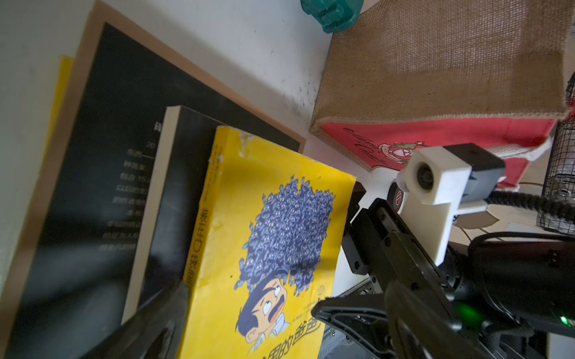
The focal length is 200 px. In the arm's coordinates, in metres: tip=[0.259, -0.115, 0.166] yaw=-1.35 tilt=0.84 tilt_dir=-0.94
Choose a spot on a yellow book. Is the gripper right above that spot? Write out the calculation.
Yellow book: pixel (270, 222)
Going straight down, the gripper lands at: (249, 264)
Gap right in the image ≈ 0.017 m
Gap up in the image ≈ 0.020 m
Image right, in the arm's axes = (cos(yaw), sin(yaw)) = (cos(-1.35), sin(-1.35)) = (0.219, -0.976)
Image up, in the arm's axes = (-sin(yaw), cos(yaw)) = (0.976, 0.219)
Move = gap right × image right + gap up × image up = 0.017 × (0.219, -0.976) + 0.020 × (0.976, 0.219) = (0.023, -0.012) m
Goal = tip + move = (0.259, -0.115) + (0.023, -0.012) = (0.282, -0.127) m
Distance to move = √(0.023² + (-0.012)²) = 0.026 m
Lined up (within 0.02 m)? 0.026 ≥ 0.02, so no
